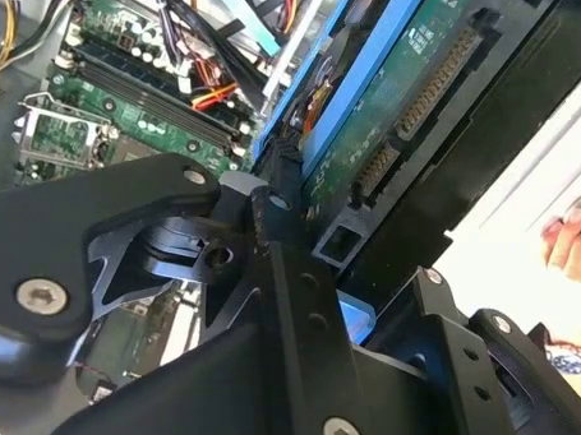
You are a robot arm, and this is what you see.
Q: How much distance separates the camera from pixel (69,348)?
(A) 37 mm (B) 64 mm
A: (B) 64 mm
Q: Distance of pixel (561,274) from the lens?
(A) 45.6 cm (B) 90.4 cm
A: (A) 45.6 cm
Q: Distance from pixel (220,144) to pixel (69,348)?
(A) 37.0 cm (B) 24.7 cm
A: (A) 37.0 cm
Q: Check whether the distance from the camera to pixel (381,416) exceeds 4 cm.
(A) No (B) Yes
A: (B) Yes
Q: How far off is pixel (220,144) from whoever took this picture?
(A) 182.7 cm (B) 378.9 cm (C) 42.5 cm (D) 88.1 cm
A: (C) 42.5 cm
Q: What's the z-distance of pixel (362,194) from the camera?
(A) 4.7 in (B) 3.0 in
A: (A) 4.7 in
